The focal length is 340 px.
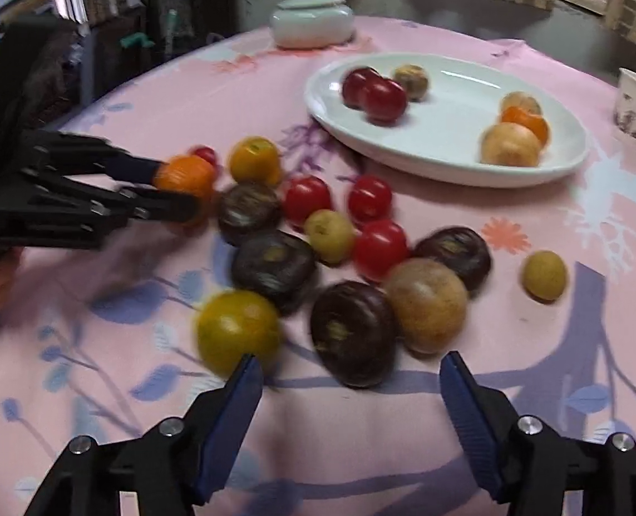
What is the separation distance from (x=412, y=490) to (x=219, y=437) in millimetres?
80

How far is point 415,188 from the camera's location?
21.8 centimetres

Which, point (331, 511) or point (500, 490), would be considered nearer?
point (500, 490)

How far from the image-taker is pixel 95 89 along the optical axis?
1.467 metres

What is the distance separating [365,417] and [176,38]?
5.811 feet

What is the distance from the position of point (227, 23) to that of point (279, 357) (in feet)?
5.277

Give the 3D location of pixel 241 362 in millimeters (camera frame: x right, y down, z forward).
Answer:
(-25, 34, 106)

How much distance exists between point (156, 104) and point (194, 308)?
325mm

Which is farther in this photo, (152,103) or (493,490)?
(152,103)

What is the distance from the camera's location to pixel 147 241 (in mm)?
210

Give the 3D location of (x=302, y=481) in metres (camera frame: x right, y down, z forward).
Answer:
(-0.008, 0.086, 0.113)

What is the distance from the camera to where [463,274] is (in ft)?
0.487

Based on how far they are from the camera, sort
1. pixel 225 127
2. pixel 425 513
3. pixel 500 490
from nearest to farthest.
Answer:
pixel 500 490 → pixel 425 513 → pixel 225 127

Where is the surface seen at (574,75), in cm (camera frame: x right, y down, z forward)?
(39.6, -30.0, 37.2)

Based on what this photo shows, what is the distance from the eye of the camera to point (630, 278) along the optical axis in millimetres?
148

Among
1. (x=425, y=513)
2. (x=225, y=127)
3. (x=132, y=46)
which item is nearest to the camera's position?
(x=425, y=513)

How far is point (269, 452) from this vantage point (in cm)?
12.1

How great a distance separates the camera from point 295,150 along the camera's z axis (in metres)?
0.260

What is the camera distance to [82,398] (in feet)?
0.440

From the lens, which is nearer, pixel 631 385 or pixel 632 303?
pixel 631 385

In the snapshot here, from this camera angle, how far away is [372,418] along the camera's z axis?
0.127m

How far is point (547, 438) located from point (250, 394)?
0.289 ft

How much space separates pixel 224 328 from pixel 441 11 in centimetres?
114.5
